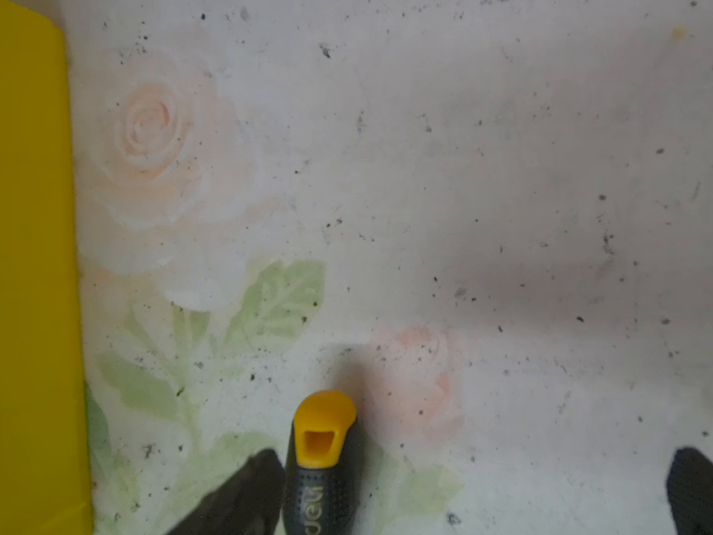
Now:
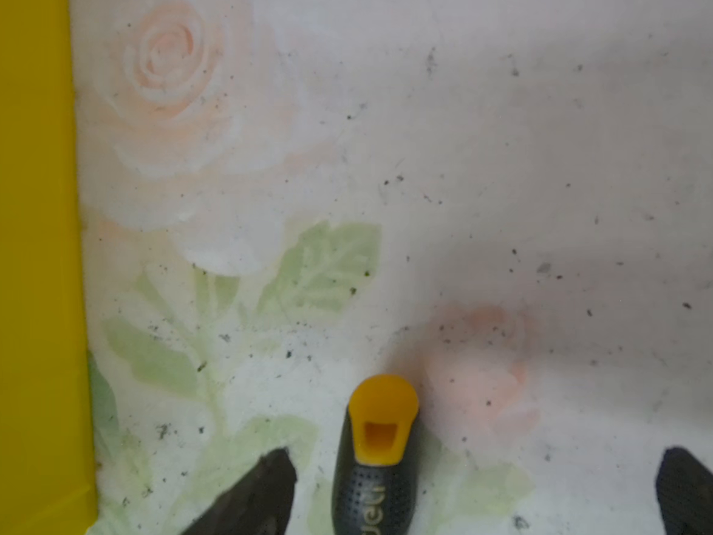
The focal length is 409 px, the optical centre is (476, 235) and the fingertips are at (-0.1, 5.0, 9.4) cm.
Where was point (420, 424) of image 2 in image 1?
[361, 433]
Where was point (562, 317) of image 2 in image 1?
[478, 334]
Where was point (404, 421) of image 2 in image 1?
[340, 428]
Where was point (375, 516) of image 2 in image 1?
[315, 512]
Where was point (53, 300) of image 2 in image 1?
[54, 339]
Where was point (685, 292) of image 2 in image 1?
[578, 307]
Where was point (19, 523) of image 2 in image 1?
[23, 534]
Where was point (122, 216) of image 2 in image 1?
[112, 264]
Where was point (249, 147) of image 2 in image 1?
[216, 200]
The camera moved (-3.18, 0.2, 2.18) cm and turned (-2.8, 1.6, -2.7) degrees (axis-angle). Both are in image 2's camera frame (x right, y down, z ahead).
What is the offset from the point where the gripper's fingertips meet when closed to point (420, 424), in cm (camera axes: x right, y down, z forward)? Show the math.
In image 1: (361, 433)
Lens distortion: small
With the camera's turn undone = (361, 433) rotated by (2.8, -1.6, 2.7) degrees = (343, 405)
Parallax in x = 343 − 420 = -77 px
Pixels from centre = 343 − 476 = -133 px
Depth = (focal length × move right − pixels from centre × move ahead) / parallax = (409 × (-3.18) − (-133) × 2.18) / (-77) = (-1300.62 − (-289.94)) / (-77) = -1010.68 / (-77) = 13.1 cm
Right of the camera ≈ -1.8 cm
Down from the camera ≈ 5.6 cm
From the fingertips = (right, down, depth) − fingertips = (-1.8, 5.6, 13.1) − (-0.1, 5.0, 9.4) = (-1.7, 0.6, 3.7) cm
Would closing now pinch that exact spot? no
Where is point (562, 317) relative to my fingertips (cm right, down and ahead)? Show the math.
In image 1: (478, 334)
Lens distortion: small
With the camera's turn undone = (478, 334) rotated by (2.8, -1.6, 2.7) degrees = (462, 313)
Parallax in x = 462 − 562 = -100 px
Pixels from centre = 462 − 476 = -14 px
Depth = (focal length × move right − pixels from centre × move ahead) / parallax = (409 × (-3.18) − (-14) × 2.18) / (-100) = (-1300.62 − (-30.52)) / (-100) = -1270.1 / (-100) = 12.7 cm
Right of the camera = (x − centre x) × depth / focal length = (562 − 476) × 12.7 / 409 = 2.7 cm
Down from the camera = (y − centre y) × depth / focal length = (317 − 235) × 12.7 / 409 = 2.5 cm
From the fingertips = (right, down, depth) − fingertips = (2.7, 2.5, 12.7) − (-0.1, 5.0, 9.4) = (2.8, -2.5, 3.3) cm
Would closing now pinch that exact spot? no
